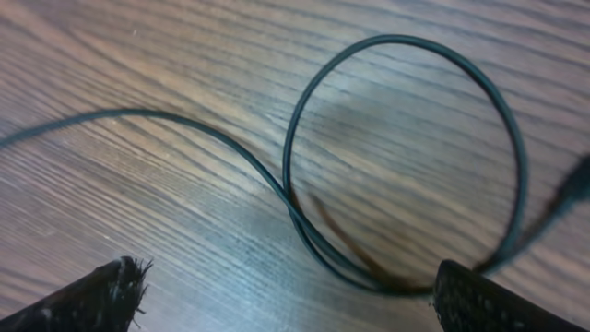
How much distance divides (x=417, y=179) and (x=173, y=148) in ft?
0.47

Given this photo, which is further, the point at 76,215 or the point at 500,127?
the point at 76,215

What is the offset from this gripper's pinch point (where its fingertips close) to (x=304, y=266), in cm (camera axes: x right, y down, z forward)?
(0.8, 2.6, 8.5)

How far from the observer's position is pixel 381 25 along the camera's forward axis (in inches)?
6.26

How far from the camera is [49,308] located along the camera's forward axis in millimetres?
63

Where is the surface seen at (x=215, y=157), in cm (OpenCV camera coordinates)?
(-4.7, -0.4, 18.1)

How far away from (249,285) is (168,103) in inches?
4.84

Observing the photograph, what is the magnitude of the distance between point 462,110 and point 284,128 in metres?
0.10

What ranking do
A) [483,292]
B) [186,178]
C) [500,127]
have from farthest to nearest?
[186,178], [500,127], [483,292]

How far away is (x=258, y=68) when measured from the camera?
0.17 meters

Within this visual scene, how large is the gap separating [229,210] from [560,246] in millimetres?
183

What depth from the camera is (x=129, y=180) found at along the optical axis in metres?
0.19

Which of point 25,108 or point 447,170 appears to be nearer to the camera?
point 447,170

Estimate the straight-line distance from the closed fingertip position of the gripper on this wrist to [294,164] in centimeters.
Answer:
8.7

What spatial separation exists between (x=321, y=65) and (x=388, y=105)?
0.141 ft

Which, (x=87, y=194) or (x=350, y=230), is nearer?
(x=350, y=230)

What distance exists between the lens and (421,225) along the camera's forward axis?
0.17 metres

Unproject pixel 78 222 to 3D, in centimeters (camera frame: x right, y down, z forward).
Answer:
(-14.5, 4.0, 20.1)

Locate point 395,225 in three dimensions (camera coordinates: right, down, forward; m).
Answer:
(0.058, 0.035, 0.169)

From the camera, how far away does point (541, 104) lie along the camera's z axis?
151 millimetres

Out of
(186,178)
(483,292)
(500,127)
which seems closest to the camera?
(483,292)

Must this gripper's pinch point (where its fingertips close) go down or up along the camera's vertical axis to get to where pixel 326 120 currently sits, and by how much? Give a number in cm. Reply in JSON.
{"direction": "up", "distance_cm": 6.0}

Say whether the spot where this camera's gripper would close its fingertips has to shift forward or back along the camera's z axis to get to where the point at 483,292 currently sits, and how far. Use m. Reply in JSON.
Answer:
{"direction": "back", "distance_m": 0.024}

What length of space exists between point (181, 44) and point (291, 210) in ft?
0.39

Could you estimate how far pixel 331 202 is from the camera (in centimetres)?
17.3

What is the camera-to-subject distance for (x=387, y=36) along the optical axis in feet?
0.52

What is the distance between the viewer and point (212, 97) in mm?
177
